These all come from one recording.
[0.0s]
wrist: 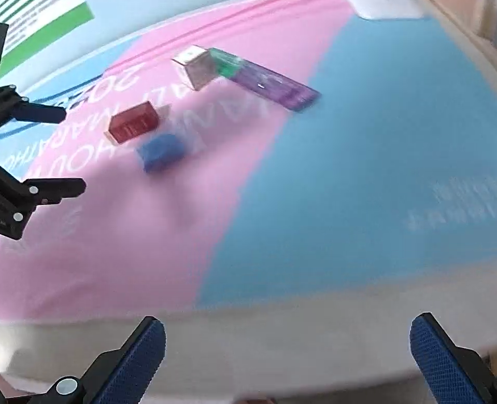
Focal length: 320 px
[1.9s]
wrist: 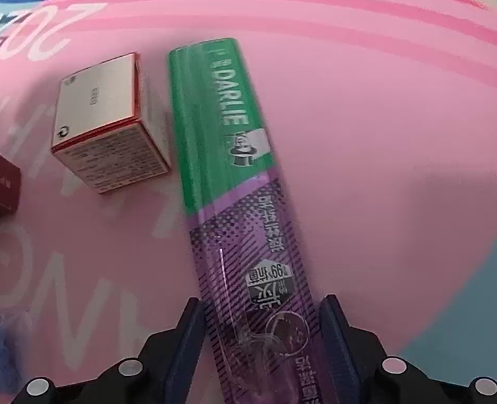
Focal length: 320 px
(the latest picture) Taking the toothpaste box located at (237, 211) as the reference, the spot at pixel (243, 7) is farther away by 0.06 metres.
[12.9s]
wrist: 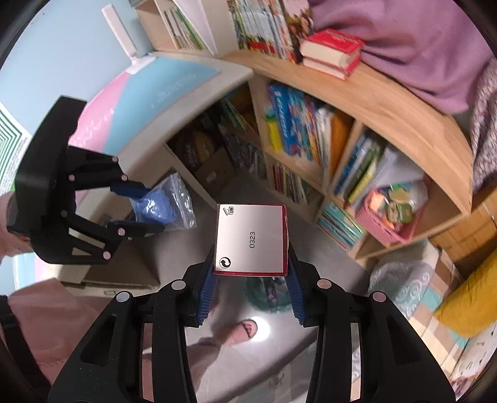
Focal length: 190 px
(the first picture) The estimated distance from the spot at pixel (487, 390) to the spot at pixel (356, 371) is 0.16 metres.
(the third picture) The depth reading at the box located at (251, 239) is 0.10 metres.
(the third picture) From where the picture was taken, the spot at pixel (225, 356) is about 0.75 metres away.
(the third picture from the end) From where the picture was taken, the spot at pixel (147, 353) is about 0.09 metres away.
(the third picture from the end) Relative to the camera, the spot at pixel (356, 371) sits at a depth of 0.19 metres.
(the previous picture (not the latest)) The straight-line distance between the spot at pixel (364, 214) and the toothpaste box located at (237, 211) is 0.06 metres.
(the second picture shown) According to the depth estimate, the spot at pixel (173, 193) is 0.14 metres from the camera.
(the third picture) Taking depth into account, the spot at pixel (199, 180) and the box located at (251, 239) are 0.82 metres apart.
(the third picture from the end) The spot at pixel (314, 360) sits 0.20 metres from the camera.
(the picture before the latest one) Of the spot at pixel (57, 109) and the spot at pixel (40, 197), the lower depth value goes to the spot at pixel (57, 109).
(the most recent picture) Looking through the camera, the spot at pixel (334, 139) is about 0.41 metres away.
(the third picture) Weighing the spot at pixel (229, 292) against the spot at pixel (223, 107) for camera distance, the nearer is the spot at pixel (223, 107).
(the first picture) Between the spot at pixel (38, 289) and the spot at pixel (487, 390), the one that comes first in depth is the spot at pixel (487, 390).
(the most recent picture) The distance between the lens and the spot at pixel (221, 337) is 0.74 metres.
